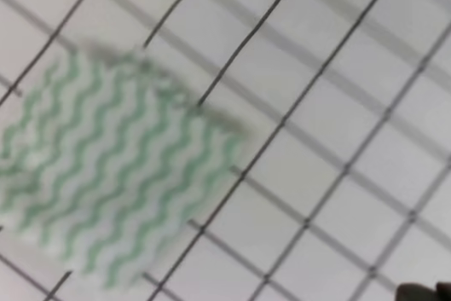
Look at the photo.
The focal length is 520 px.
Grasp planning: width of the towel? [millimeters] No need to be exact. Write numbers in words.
One hundred twenty-three millimetres.
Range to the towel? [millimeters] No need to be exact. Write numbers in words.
Two hundred ninety-nine millimetres.
